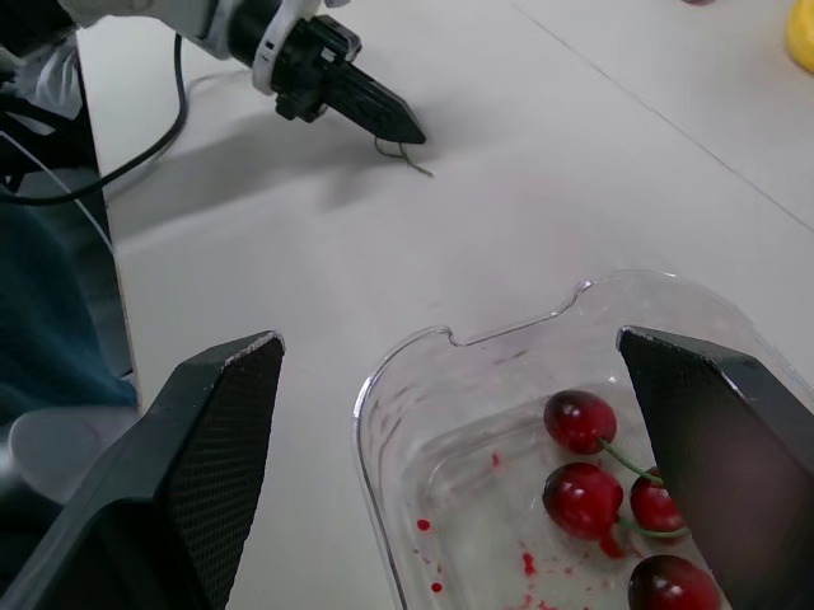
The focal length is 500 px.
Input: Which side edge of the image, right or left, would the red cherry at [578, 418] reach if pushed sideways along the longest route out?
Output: left
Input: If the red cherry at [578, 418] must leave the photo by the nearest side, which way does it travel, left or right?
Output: right
